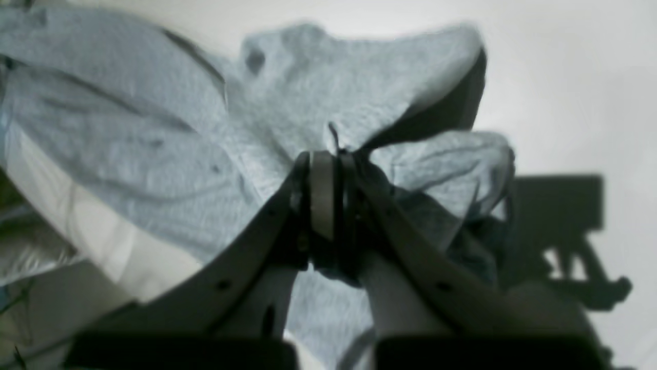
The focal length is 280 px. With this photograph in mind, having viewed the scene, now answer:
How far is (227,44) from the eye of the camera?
239mm

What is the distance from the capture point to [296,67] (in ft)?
0.653

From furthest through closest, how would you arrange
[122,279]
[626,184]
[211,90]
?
[122,279] → [211,90] → [626,184]

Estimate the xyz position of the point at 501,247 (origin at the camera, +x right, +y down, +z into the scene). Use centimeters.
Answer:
(10.2, 3.7, 16.6)

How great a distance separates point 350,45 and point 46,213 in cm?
48.7

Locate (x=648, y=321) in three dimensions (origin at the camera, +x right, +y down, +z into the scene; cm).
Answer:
(18.2, 7.8, 15.6)

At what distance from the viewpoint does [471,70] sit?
175mm

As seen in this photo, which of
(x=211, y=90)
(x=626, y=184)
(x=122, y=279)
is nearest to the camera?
(x=626, y=184)

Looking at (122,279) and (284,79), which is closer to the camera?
(284,79)

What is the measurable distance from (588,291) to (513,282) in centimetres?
4.5

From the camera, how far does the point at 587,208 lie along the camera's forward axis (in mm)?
162

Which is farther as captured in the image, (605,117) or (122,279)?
(122,279)

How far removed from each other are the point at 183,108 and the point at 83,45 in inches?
6.43

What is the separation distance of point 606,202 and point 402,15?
0.166 m

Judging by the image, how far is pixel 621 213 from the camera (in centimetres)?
15.5

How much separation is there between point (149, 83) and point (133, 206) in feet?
0.415

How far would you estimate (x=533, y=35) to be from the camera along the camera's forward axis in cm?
16.1

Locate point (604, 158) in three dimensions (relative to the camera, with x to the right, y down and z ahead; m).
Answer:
(0.154, -0.015, 0.155)

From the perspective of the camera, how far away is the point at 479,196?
14.9cm

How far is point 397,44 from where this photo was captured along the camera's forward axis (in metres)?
0.181

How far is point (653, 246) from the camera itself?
151mm

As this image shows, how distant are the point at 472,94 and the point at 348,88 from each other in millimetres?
78

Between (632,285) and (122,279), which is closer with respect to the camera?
(632,285)
